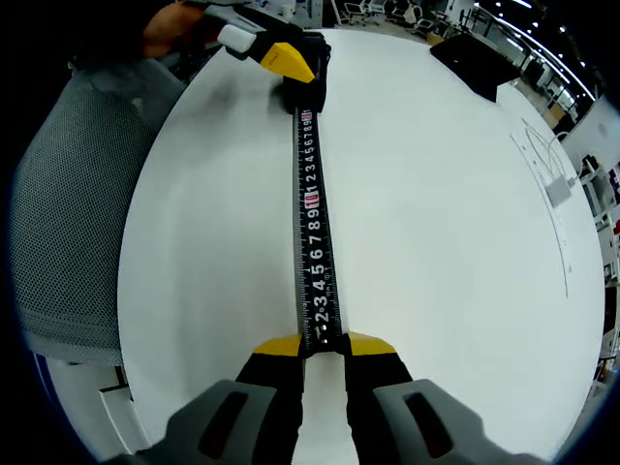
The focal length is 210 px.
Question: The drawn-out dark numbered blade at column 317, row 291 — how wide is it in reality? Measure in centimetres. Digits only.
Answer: 2.3

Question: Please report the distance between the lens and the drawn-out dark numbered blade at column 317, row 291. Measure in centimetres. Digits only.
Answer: 12.1

